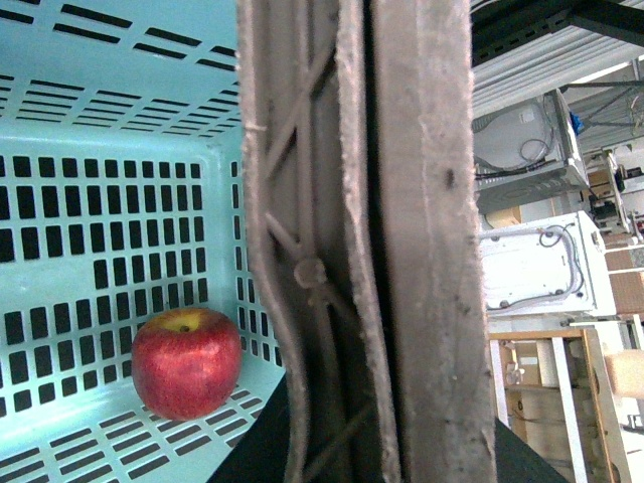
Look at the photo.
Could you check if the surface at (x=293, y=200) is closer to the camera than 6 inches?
Yes
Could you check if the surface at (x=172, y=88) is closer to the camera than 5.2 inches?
No
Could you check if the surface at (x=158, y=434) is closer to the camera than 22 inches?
Yes
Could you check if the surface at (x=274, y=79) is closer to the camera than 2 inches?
No
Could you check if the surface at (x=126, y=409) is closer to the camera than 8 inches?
No
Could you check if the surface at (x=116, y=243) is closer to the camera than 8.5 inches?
No
